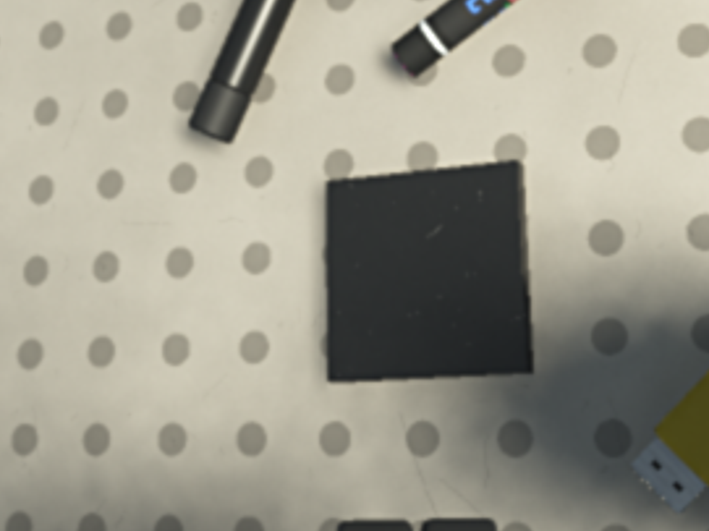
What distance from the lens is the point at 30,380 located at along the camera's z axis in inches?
13.69

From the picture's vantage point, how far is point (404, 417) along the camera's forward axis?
304 mm

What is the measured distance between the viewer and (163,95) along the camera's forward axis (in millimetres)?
344

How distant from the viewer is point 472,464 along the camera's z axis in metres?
0.296

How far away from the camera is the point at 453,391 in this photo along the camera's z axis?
30.0cm

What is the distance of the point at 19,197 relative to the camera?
1.173 ft

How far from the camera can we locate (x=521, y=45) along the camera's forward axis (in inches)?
11.99

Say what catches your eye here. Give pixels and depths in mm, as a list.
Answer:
- battery (474, 6): 300 mm
- tile (427, 275): 300 mm

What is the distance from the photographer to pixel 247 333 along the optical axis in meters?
0.324
